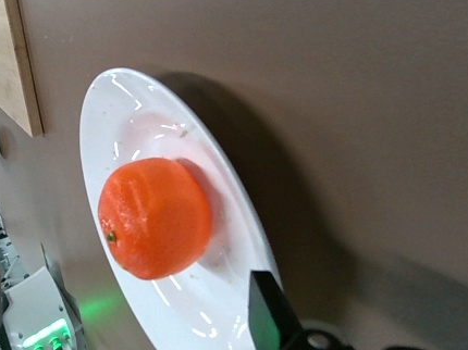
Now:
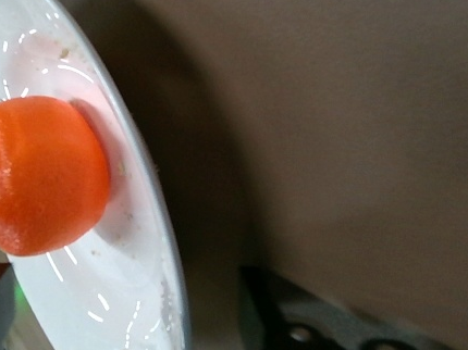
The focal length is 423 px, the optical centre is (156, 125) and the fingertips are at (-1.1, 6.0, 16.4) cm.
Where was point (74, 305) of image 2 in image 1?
[177, 319]
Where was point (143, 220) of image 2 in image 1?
[239, 253]
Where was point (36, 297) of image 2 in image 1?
[142, 311]
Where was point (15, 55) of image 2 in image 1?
[131, 122]
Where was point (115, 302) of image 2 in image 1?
[215, 317]
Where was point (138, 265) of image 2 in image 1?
[235, 289]
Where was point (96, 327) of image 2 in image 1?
[199, 339]
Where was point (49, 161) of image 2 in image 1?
[173, 211]
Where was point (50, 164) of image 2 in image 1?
[174, 213]
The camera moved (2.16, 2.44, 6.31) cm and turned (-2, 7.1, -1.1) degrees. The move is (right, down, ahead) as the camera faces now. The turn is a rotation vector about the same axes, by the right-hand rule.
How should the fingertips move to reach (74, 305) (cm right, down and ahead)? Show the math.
Match in image 1: (177, 319)
Lens distortion: small
Without the rotation = (177, 319) rotated by (2, -7.1, 1.1) degrees = (121, 302)
Parallax in x = 121 − 74 = 47 px
Pixels from centre = 121 − 156 = -35 px
Depth = (focal length × move right − pixels from centre × move ahead) ÷ parallax = (423 × 2.16 − (-35) × 6.31) ÷ 47 = (913.68 − (-220.85)) ÷ 47 = 1134.53 ÷ 47 = 24.1 cm
Right of the camera ≈ -4.7 cm
Down from the camera ≈ 10.4 cm
Offset = (right, down, depth) − fingertips = (-4.7, 10.4, 24.1) − (-1.1, 6.0, 16.4) = (-3.6, 4.4, 7.7) cm
Is that point where the fingertips would close? no
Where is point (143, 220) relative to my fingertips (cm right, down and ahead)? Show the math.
Match in image 1: (239, 253)
Lens distortion: small
Without the rotation = (239, 253) rotated by (2, -7.1, 1.1) degrees = (183, 236)
Parallax in x = 183 − 143 = 40 px
Pixels from centre = 183 − 156 = 27 px
Depth = (focal length × move right − pixels from centre × move ahead) ÷ parallax = (423 × 2.16 − 27 × 6.31) ÷ 40 = (913.68 − 170.37) ÷ 40 = 743.31 ÷ 40 = 18.6 cm
Right of the camera = (x − centre x) × depth ÷ focal length = (143 − 156) × 18.6 ÷ 423 = -0.6 cm
Down from the camera = (y − centre y) × depth ÷ focal length = (220 − 125) × 18.6 ÷ 423 = 4.2 cm
Offset = (right, down, depth) − fingertips = (-0.6, 4.2, 18.6) − (-1.1, 6.0, 16.4) = (0.5, -1.8, 2.2) cm
Is that point where the fingertips would close? no
